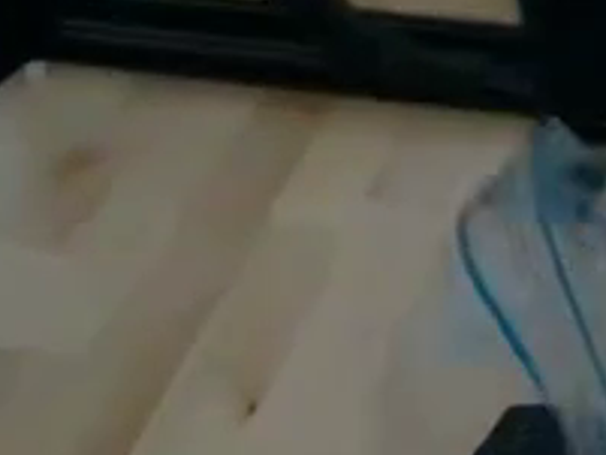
### How far away does the surface at 441,438 sit from the point where this was shot?
379 mm

### Checking: how far is the surface at 230,414 from my camera right now?
402 mm

### Of the surface at 61,317 and the surface at 149,444, which sits deeper in the scene?
the surface at 61,317

### Which of these two is further from the camera: the surface at 321,221, the surface at 254,384?
the surface at 321,221

### Not the pixel distance, the real one: how far is the surface at 441,438 from the surface at 149,444?
115 mm

### How far off is the surface at 94,450 from whoever took this picture?
396 mm

### What's the spatial distance between the surface at 230,414 and the surface at 254,384?
18 mm

